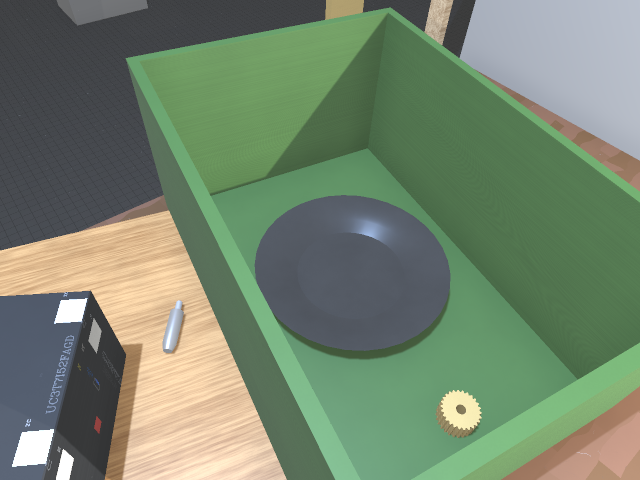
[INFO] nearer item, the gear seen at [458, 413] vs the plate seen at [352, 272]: The gear.
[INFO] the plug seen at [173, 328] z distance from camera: 40.6 cm.
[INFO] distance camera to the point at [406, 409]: 37.8 cm.
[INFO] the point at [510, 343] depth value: 42.1 cm.
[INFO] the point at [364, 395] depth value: 38.4 cm.
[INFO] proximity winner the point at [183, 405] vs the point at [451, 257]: The point at [183, 405].
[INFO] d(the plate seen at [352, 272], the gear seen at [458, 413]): 15.9 cm.
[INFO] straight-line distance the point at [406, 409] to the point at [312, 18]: 292.8 cm.
